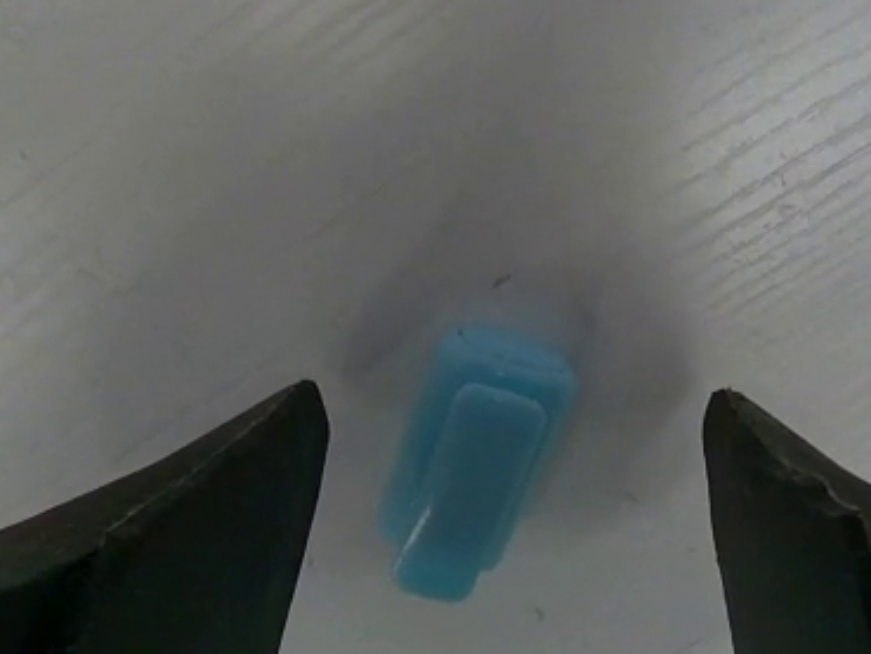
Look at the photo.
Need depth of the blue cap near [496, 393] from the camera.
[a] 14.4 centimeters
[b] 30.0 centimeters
a
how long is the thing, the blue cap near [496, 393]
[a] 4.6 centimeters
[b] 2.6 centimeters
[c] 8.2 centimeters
a
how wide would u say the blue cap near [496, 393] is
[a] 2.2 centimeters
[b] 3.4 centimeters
a
